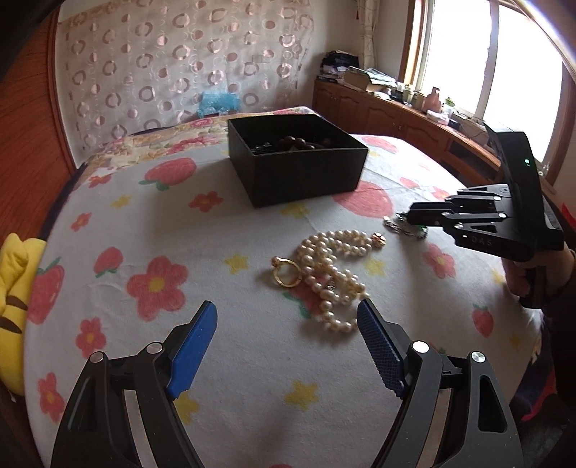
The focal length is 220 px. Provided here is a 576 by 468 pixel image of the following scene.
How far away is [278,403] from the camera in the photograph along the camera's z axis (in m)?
0.104

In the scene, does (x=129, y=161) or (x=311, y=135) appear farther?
(x=129, y=161)

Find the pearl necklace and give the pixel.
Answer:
(332,269)

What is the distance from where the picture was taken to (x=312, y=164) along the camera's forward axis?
0.199 meters

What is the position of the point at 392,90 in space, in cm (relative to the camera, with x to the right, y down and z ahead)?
(86.9, -128.1, 136.3)

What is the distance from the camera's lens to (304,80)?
1.767 metres

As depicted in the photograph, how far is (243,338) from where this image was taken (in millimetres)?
130

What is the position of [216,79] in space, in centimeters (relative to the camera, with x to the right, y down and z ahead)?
(-63.8, -147.2, 149.2)

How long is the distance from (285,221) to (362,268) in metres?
0.081

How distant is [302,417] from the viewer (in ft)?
0.324

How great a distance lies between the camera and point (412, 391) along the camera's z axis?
4.8 centimetres

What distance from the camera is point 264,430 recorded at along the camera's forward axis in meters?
0.091

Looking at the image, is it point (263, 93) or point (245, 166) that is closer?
point (245, 166)

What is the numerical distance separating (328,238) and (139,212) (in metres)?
0.199

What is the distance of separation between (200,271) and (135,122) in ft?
6.843

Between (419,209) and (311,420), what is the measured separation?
0.217 meters

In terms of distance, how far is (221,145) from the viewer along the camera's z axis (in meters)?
0.315

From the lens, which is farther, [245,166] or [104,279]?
[245,166]
